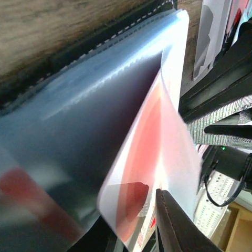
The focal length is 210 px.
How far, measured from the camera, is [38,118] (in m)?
0.046

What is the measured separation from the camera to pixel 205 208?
0.679 meters

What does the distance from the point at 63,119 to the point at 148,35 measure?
0.113 ft

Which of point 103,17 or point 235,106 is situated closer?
point 103,17

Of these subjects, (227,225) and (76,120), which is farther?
(227,225)

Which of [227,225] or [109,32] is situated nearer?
[109,32]

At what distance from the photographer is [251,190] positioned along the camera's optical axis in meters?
0.369

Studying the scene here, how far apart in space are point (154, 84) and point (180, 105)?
0.181 ft

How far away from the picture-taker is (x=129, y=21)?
0.066m

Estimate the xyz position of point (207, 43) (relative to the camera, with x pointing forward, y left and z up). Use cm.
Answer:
(13.6, -5.5, 5.6)

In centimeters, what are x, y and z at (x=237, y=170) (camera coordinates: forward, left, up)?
(39.6, -22.6, -8.9)

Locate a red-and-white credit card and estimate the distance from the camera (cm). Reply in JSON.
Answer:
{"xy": [145, 152], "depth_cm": 7.6}

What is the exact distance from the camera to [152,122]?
75 mm

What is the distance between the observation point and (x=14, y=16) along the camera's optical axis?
0.132ft

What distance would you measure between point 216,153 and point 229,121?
0.323 m

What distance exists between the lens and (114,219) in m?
0.066

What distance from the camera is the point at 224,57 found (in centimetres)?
12.3

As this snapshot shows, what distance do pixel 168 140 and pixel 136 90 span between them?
0.032 metres
